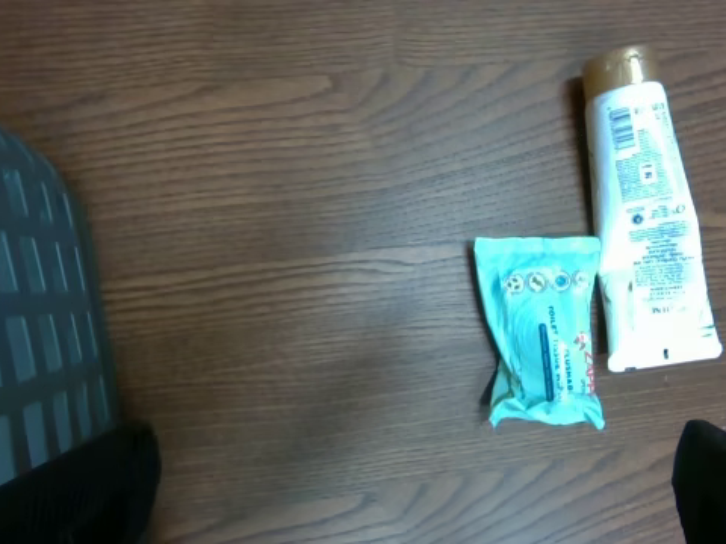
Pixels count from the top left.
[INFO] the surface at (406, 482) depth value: 33.2 centimeters.
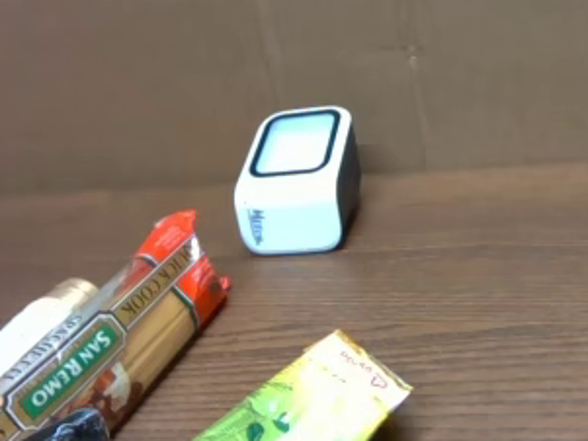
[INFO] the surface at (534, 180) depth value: 55.8 centimeters.
